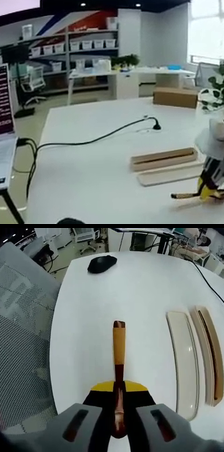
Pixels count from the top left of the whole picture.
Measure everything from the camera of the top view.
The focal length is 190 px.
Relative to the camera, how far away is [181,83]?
3.251 m

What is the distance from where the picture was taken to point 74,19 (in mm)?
4559

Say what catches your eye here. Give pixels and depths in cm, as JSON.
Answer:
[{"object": "spoon", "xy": [197, 193], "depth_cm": 40.0}]

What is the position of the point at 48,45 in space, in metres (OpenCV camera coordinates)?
(-1.646, -1.740, 4.409)

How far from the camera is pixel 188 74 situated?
3282mm

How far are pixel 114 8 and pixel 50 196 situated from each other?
209.68 inches

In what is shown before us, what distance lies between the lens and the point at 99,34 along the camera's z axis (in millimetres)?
4746

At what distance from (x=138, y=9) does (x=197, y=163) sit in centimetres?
529.6

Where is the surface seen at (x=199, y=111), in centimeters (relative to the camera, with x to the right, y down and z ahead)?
(53.3, -1.5, 106.8)

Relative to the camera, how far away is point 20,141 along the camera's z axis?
0.571m

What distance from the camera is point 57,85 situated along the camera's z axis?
4.651m

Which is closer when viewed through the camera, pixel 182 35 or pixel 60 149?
pixel 60 149

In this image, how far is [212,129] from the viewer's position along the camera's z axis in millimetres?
322

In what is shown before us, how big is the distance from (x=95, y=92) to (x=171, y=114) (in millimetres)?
3413

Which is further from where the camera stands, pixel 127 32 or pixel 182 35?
pixel 127 32

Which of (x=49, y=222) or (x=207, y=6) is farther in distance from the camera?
(x=207, y=6)

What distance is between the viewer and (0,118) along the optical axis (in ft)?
1.847

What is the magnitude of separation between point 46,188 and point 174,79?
10.706 feet
